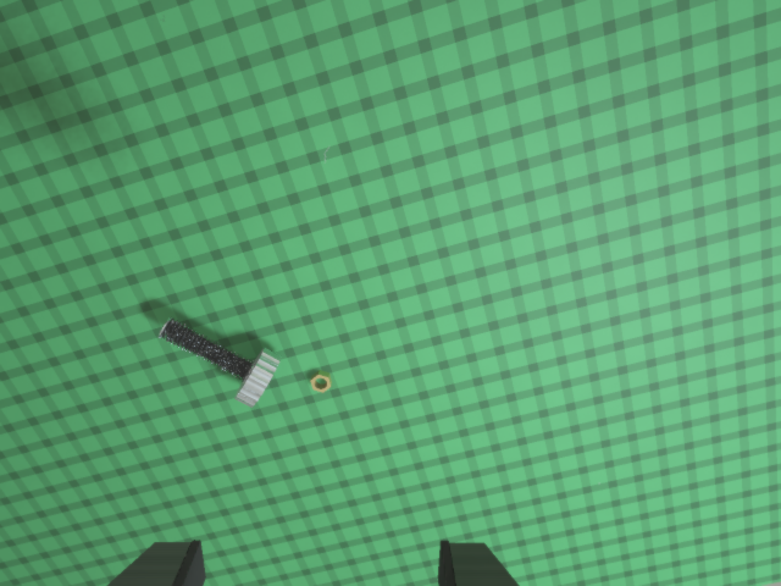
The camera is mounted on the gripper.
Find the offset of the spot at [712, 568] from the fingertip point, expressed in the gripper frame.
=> Go 219 mm to the right, 195 mm down and 166 mm forward.
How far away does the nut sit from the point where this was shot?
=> That's 278 mm.
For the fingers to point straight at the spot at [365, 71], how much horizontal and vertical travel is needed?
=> Move the gripper 6 mm to the right and 93 mm up.
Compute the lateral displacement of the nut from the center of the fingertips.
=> 22 mm to the left or so.
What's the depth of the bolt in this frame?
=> Approximately 253 mm.
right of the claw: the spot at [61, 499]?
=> No
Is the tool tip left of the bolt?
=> No
